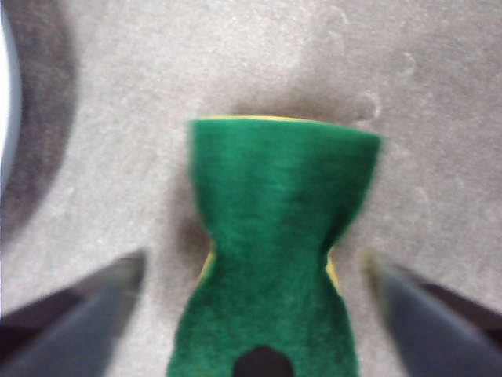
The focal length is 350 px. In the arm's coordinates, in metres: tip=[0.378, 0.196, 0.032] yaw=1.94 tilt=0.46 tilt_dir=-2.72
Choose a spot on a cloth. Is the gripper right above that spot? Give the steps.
Cloth: at (278, 204)
Spot straight below the gripper: (256, 255)
Error right in the picture: about 0.007 m
Error up in the picture: about 0.019 m
Picture right, in the arm's axes = (cos(yaw), sin(yaw)) = (cos(1.94), sin(1.94)) = (-0.361, 0.933)
Picture up, in the arm's axes = (-sin(yaw), cos(yaw)) = (-0.933, -0.361)
Move = error right * picture right + error up * picture up = 0.007 * (-0.361, 0.933) + 0.019 * (-0.933, -0.361) = (-0.020, 0.000) m
Target = tip + move = (0.378, 0.196) + (-0.020, 0.000) = (0.358, 0.196) m
Distance to move = sqrt((-0.020)^2 + 0.000^2) = 0.02000 m
Lined up (within 0.02 m)? 0.02000 >= 0.02, so no
